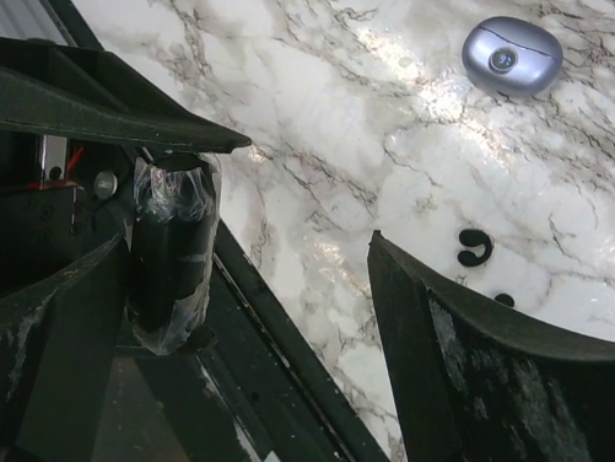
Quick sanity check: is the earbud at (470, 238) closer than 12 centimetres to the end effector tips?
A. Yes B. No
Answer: B.
